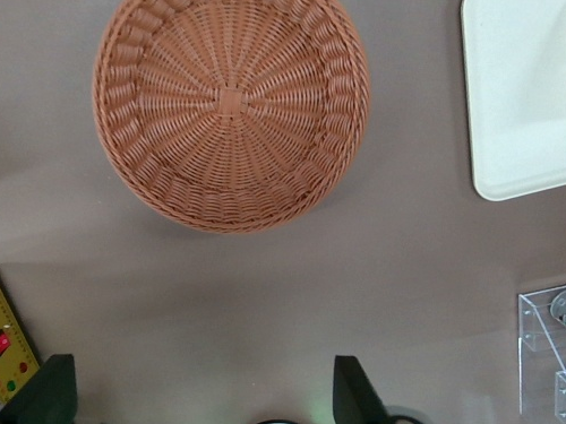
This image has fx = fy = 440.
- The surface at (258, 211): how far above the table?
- approximately 3.9 centimetres
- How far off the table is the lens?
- approximately 53.4 centimetres
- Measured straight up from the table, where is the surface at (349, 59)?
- approximately 5.5 centimetres
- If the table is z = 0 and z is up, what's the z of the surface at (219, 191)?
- approximately 1.6 centimetres
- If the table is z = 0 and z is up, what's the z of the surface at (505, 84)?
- approximately 0.0 centimetres
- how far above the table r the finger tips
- approximately 40.1 centimetres
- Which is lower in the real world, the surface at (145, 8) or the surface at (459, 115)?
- the surface at (459, 115)
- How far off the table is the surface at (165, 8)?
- approximately 2.9 centimetres
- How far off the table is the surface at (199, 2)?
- approximately 1.6 centimetres
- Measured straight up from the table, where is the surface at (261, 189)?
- approximately 1.8 centimetres
